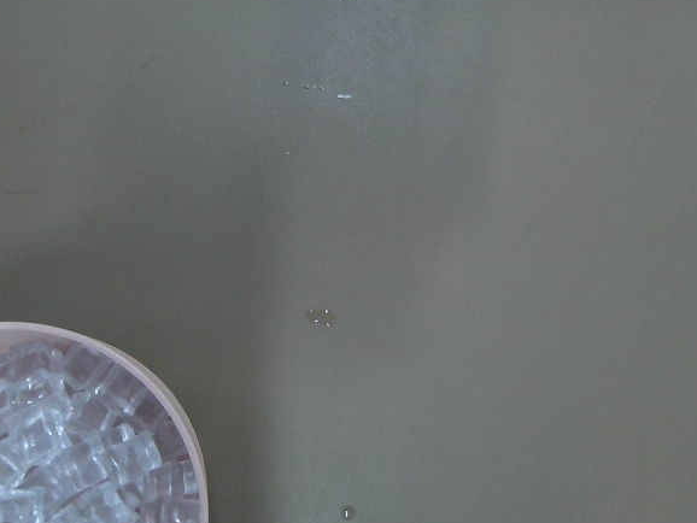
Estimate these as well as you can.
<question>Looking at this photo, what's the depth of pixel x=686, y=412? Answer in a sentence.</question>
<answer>Measured from the camera, pixel x=686, y=412 is 0.392m away.</answer>
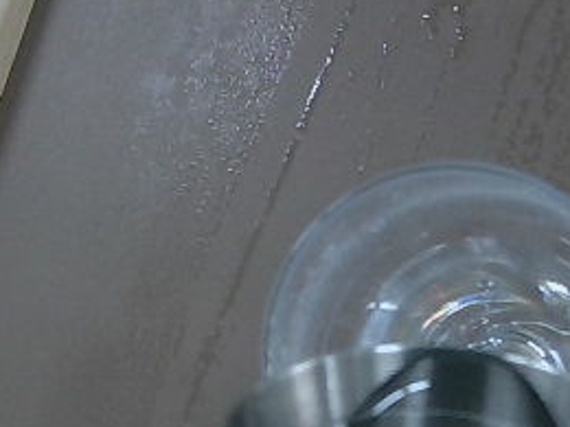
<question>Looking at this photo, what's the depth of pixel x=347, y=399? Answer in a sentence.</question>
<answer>Measured from the camera, pixel x=347, y=399 is 0.185m away.</answer>
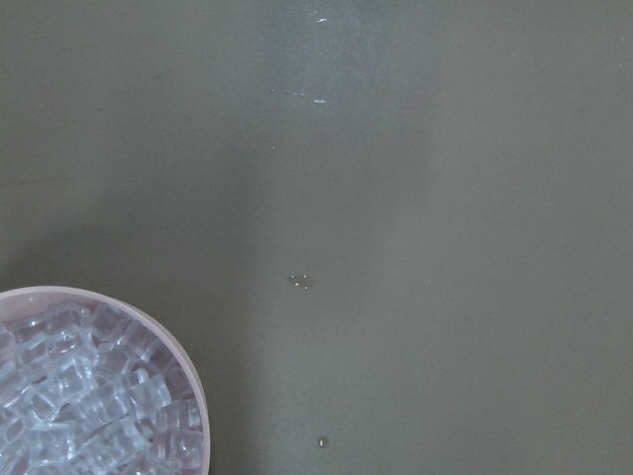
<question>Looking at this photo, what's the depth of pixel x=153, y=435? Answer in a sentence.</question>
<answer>Measured from the camera, pixel x=153, y=435 is 0.323m away.</answer>
